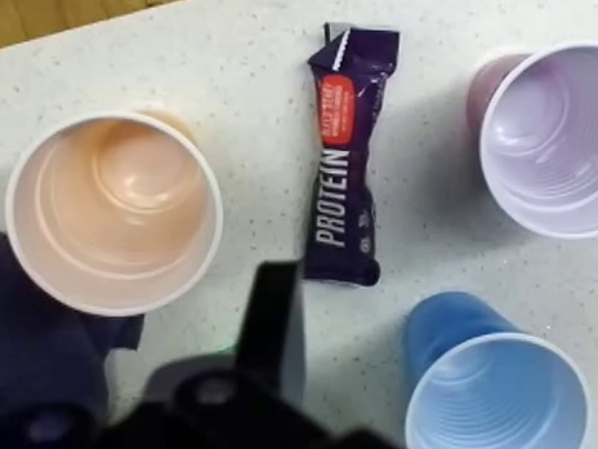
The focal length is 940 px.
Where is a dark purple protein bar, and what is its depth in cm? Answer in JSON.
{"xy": [351, 65], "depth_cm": 50.2}
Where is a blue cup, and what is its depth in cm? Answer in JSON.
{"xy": [494, 383], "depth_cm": 52.2}
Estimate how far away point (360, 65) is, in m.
0.50
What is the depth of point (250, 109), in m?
0.52
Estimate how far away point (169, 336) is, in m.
0.55
